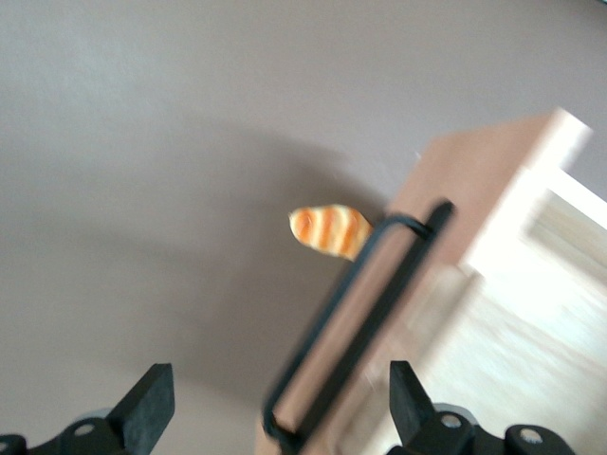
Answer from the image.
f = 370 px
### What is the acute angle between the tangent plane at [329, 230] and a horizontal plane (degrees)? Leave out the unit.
3

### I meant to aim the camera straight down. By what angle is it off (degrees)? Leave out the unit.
11

